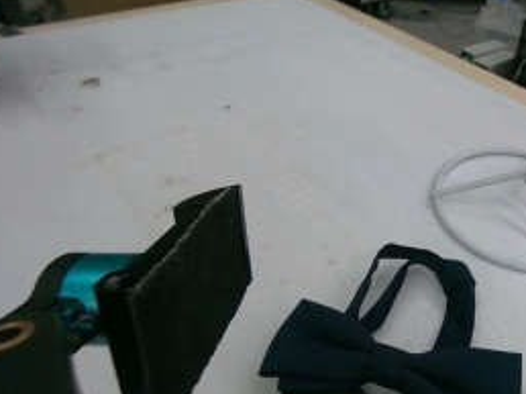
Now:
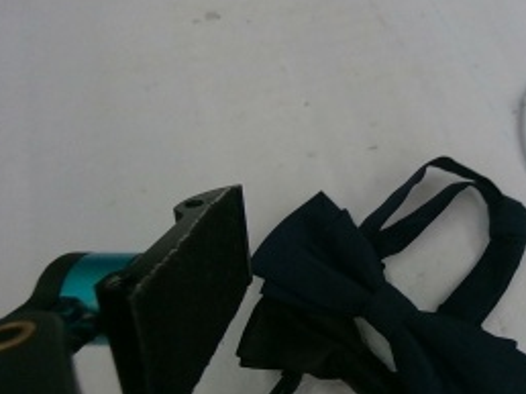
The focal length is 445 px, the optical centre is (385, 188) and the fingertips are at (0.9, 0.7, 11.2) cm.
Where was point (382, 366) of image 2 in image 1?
out of view
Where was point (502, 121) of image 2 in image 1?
[422, 214]
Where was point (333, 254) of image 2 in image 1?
[328, 338]
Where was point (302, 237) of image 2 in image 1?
[300, 335]
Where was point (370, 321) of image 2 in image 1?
[377, 381]
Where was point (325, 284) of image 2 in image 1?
[330, 361]
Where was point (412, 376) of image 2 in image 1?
out of view
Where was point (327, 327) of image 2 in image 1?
out of view
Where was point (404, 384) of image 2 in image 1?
out of view
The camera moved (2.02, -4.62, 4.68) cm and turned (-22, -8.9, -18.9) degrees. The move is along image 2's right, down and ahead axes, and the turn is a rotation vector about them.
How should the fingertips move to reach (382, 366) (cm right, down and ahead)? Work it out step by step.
Same point in image 1: out of view, so can't triangulate
Depth by eye ≈ 17.4 cm
Right of the camera = (x − centre x) × depth / focal length = (382 − 385) × 17.4 / 445 = -0.1 cm
Down from the camera = (y − centre y) × depth / focal length = (366 − 188) × 17.4 / 445 = 7.0 cm
Offset = (right, down, depth) − fingertips = (-0.1, 7.0, 17.4) − (0.9, 0.7, 11.2) = (-1.0, 6.3, 6.2) cm
Is that point where the fingertips would close? no
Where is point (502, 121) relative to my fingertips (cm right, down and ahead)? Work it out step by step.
Same point in image 1: (422, 214)
Lens distortion: small
Corrected for the turn = (422, 214) rotated by (22, 8.9, 18.9) degrees = (514, 63)
Disparity in y = 63 − 121 = -58 px
Pixels from centre = 63 − 188 = -125 px
Depth = (focal length × move down − pixels from centre × move ahead) / disparity = (445 × (-4.62) − (-125) × 4.68) / (-58) = (-2055.9 − (-585)) / (-58) = -1470.9 / (-58) = 25.4 cm
Right of the camera = (x − centre x) × depth / focal length = (502 − 385) × 25.4 / 445 = 6.7 cm
Down from the camera = (y − centre y) × depth / focal length = (121 − 188) × 25.4 / 445 = -3.8 cm
Offset = (right, down, depth) − fingertips = (6.7, -3.8, 25.4) − (0.9, 0.7, 11.2) = (5.8, -4.5, 14.2) cm
Is that point where the fingertips would close? no
